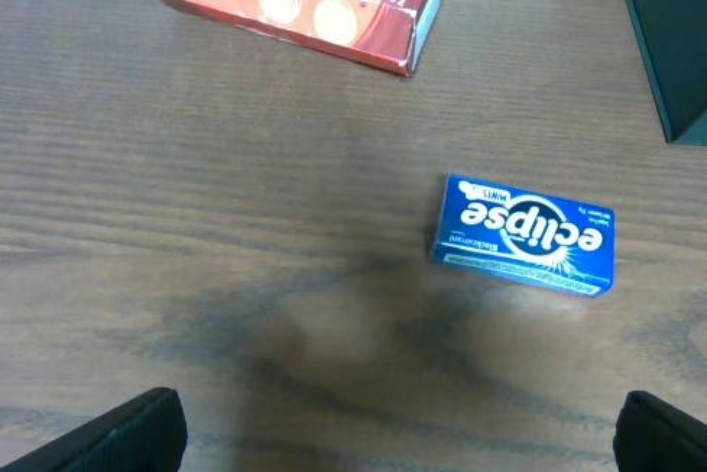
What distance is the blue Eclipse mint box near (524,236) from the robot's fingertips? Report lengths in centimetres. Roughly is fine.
About 12 cm
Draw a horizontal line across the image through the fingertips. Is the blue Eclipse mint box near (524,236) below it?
No
